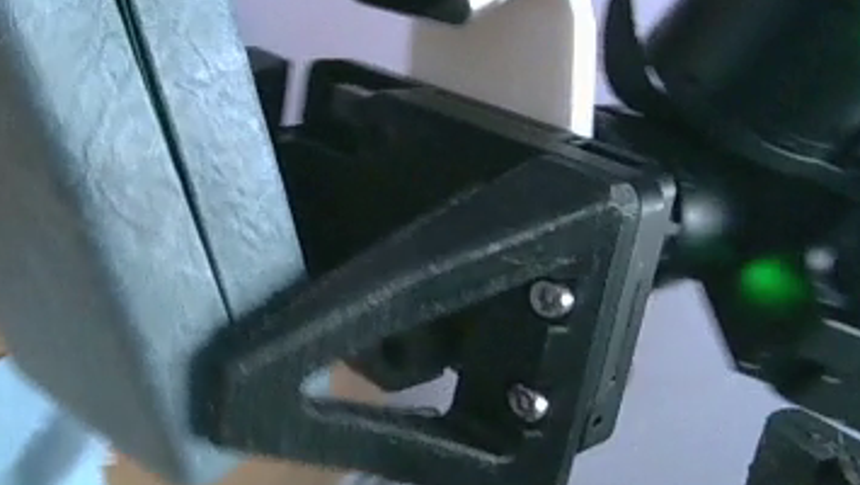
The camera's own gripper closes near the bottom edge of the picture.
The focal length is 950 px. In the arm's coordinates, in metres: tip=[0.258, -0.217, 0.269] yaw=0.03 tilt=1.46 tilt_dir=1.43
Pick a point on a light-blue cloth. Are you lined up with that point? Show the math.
Light-blue cloth: at (13, 474)
Spot straight below the gripper: below the image
Error right in the image ≈ 0.155 m
Error up in the image ≈ 0.176 m
Image right, in the arm's axes = (cos(yaw), sin(yaw)) = (cos(0.03), sin(0.03)) = (1.000, 0.030)
Image up, in the arm's axes = (-sin(yaw), cos(yaw)) = (-0.030, 1.000)
Move = error right × image right + error up × image up = 0.155 × (1.000, 0.030) + 0.176 × (-0.030, 1.000) = (0.150, 0.181) m
Goal = tip + move = (0.258, -0.217) + (0.150, 0.181) = (0.408, -0.036) m
Length of the move = √(0.150² + 0.181²) = 0.235 m
Lined up (within 0.02 m)? 0.235 ≥ 0.02, so no
